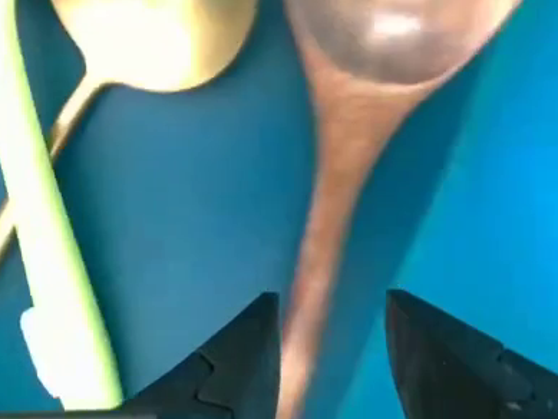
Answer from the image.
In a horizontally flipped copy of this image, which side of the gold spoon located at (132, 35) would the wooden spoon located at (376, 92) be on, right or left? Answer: left
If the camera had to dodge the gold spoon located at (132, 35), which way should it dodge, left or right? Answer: right
